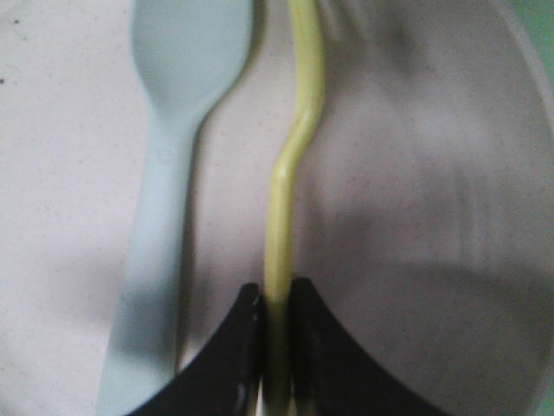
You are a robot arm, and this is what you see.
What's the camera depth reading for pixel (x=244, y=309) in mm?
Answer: ~96 mm
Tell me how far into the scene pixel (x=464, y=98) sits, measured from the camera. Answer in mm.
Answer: ~119 mm
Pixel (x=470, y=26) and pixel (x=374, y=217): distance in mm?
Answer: ~58 mm
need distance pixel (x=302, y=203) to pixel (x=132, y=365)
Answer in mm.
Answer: ~66 mm
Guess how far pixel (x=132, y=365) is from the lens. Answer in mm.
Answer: ~121 mm
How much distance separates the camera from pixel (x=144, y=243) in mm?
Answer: ~118 mm
